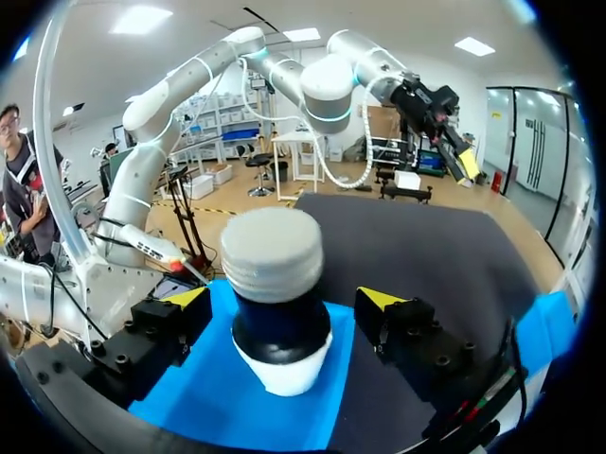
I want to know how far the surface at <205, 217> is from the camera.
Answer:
Its depth is about 2.05 meters.
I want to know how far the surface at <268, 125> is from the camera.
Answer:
Its depth is about 3.79 meters.
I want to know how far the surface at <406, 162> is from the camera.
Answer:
Its depth is about 2.05 meters.
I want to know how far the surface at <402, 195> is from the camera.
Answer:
Its depth is about 2.09 meters.
